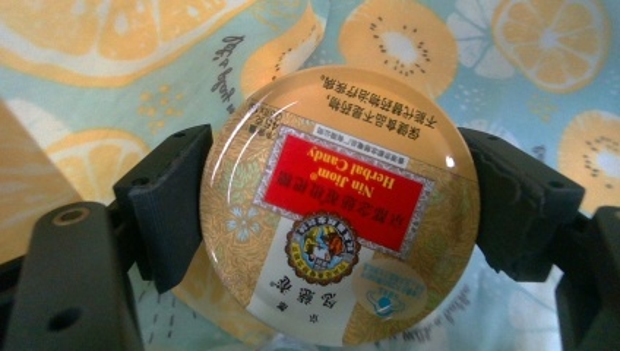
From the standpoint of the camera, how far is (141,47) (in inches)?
4.67

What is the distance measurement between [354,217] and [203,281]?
55mm

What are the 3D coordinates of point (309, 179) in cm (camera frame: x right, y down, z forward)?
(0.0, 0.1, 7.1)

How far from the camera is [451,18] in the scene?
0.434 ft

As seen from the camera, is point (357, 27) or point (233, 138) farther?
point (357, 27)

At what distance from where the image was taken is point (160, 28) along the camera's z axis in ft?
0.396

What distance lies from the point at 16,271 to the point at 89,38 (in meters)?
0.090

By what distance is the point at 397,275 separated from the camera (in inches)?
2.94

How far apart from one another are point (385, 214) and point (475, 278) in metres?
0.060

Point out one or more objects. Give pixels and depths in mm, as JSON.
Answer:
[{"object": "round candy tin", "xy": [339, 212], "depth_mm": 72}, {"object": "teal cloth bag", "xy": [110, 44], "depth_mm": 117}]

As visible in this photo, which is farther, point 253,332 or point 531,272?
point 253,332

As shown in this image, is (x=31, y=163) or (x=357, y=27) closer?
(x=31, y=163)

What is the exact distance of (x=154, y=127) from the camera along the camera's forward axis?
0.111 m

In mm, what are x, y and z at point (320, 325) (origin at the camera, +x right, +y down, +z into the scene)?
(3, 36, 75)

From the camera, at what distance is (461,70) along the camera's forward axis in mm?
127

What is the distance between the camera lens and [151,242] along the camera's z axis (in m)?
0.067

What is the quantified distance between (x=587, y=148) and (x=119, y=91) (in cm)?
17.7

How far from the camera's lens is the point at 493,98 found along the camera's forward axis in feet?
0.411
